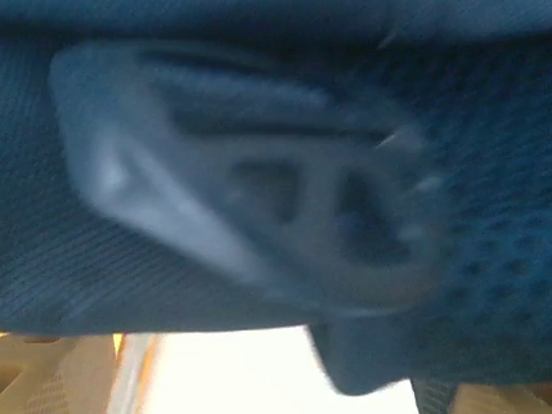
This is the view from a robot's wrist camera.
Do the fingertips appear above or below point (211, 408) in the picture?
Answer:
above
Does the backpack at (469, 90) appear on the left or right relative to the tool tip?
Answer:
right
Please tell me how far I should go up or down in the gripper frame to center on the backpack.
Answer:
up 51 millimeters
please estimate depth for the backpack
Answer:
67 millimeters
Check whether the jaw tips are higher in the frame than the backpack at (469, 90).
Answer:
no
